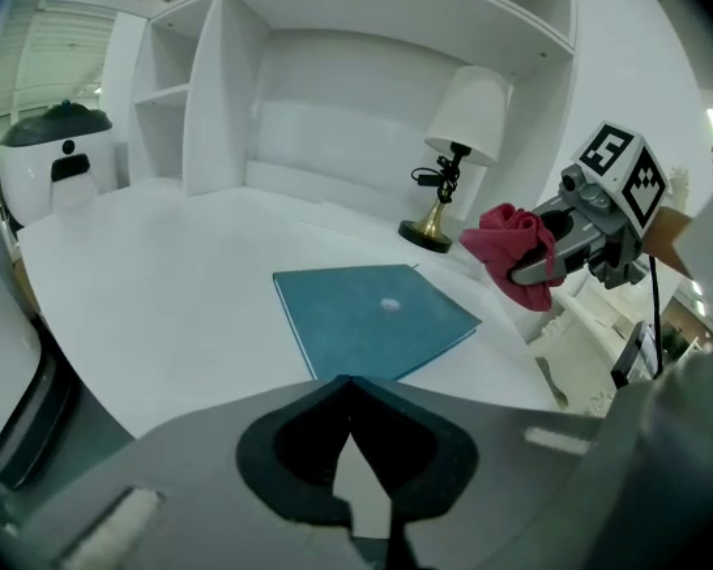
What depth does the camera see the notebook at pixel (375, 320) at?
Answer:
About 18.5cm
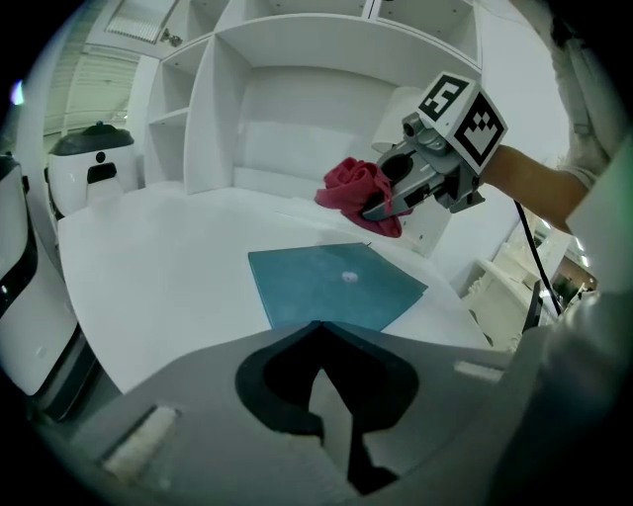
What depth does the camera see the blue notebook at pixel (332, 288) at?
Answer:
About 15.7cm
